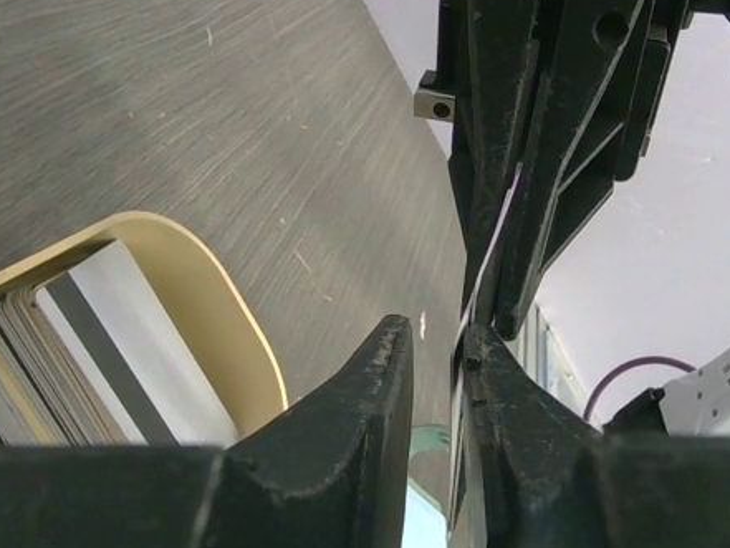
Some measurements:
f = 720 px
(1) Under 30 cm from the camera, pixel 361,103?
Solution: no
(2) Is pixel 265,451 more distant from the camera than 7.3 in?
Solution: no
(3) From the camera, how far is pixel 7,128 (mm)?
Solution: 263
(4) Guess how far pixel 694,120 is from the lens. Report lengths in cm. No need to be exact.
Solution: 71
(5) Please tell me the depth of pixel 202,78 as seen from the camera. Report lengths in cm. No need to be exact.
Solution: 39
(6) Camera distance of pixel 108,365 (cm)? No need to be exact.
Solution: 22
